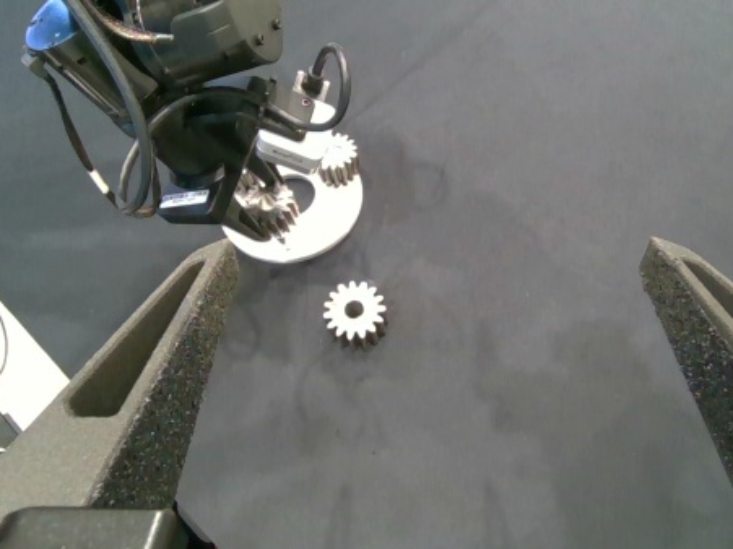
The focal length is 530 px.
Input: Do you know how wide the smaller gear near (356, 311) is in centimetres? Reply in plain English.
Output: Roughly 5.1 cm.
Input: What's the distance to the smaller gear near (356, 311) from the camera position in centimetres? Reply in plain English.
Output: Approximately 44.9 cm.
